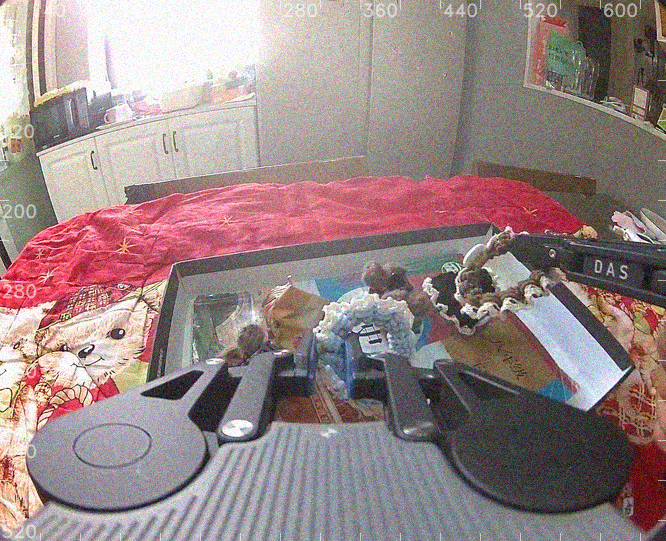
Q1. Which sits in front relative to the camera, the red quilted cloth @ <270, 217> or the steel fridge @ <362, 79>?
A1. The red quilted cloth

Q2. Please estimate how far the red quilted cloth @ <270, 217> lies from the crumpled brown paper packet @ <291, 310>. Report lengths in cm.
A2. 19.7 cm

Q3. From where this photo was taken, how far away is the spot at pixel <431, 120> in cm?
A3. 124.4 cm

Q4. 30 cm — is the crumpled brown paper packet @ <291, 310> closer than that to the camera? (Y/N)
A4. Y

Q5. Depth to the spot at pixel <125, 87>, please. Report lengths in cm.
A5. 137.4 cm

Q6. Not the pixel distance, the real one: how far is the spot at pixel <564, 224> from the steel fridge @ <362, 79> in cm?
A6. 100.3 cm

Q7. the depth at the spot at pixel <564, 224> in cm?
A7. 39.1 cm

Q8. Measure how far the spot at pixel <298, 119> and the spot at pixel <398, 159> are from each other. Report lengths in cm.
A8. 48.2 cm

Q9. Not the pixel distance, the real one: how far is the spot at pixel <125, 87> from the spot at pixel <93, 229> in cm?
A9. 174.1 cm

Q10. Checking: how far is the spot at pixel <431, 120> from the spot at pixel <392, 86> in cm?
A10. 25.0 cm

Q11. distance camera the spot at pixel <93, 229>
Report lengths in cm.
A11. 34.2 cm

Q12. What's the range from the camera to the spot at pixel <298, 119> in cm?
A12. 113.3 cm

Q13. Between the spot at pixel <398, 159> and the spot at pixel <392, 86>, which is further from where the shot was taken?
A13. The spot at pixel <398, 159>

